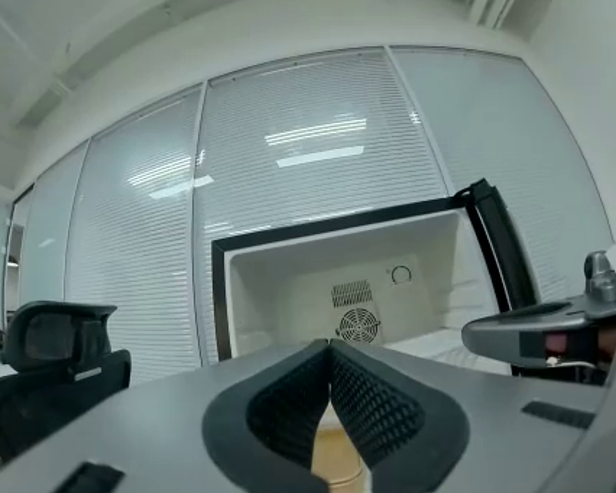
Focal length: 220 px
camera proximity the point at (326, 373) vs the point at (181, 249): point at (326, 373)
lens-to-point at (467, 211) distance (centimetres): 28
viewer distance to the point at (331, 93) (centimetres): 94
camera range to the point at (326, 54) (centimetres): 100
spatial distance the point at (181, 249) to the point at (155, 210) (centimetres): 28
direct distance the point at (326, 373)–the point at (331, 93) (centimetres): 119
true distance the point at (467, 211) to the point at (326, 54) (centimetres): 129
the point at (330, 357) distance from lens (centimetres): 10
